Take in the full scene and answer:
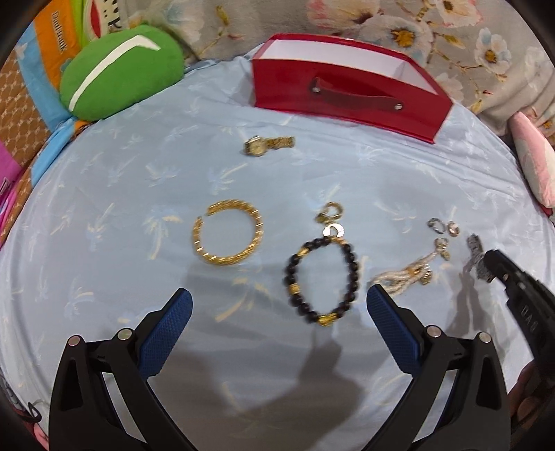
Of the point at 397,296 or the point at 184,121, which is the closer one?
the point at 397,296

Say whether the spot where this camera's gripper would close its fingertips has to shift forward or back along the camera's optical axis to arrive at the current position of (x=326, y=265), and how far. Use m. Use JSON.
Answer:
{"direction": "forward", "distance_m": 0.030}

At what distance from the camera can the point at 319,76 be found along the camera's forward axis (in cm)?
24.4

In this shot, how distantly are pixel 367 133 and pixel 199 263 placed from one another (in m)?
0.280

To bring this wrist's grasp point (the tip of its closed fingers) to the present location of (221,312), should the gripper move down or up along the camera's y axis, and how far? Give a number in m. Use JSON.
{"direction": "down", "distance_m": 0.026}

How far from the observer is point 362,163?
0.233 meters

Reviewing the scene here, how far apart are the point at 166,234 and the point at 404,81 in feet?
1.887

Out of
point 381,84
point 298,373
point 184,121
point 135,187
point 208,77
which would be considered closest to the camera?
point 298,373

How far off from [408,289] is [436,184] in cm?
16.8

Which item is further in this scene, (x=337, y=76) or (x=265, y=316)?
(x=337, y=76)

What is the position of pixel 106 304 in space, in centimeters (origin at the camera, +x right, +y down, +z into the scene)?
(-14.5, 6.7, 12.8)

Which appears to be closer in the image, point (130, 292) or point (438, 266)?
point (130, 292)

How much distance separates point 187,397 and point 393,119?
1.367 ft

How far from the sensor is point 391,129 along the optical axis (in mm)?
292

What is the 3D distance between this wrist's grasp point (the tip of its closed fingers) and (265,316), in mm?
29

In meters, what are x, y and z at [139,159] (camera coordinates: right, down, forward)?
(-0.185, -0.089, 0.234)

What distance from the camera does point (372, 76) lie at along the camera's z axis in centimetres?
22.3

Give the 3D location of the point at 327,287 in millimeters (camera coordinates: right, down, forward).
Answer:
(37, 46, 150)

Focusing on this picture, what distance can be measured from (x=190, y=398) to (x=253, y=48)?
0.686 m

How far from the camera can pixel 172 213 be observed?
0.185 meters

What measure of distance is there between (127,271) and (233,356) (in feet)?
0.376

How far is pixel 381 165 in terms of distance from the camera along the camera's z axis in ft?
0.768

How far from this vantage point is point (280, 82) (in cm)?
26.2

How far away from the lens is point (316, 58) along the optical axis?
39.2 centimetres

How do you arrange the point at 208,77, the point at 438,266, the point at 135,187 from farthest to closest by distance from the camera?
the point at 208,77 → the point at 135,187 → the point at 438,266

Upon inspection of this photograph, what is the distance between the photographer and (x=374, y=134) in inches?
10.84

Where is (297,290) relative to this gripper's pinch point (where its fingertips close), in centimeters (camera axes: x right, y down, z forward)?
(1.4, 1.1, 1.4)
